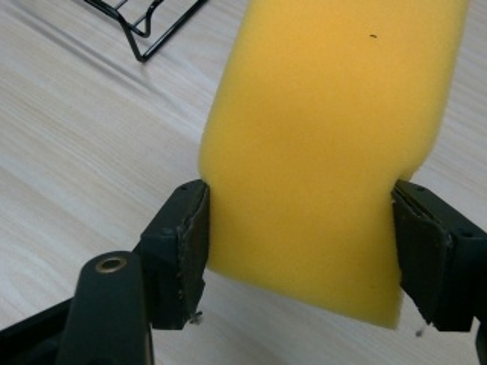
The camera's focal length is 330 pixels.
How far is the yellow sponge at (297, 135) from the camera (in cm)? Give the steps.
True size ≈ 6.6 cm
Endpoints: (211, 116), (420, 162)
Apparent size = √((420 - 211)² + (162 - 116)²) = 214 px
Depth = focal length × true size / apparent size = 330 × 6.6 / 214 = 10.2 cm
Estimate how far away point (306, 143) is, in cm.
9.6
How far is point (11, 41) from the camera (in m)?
0.234
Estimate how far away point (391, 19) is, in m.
0.099
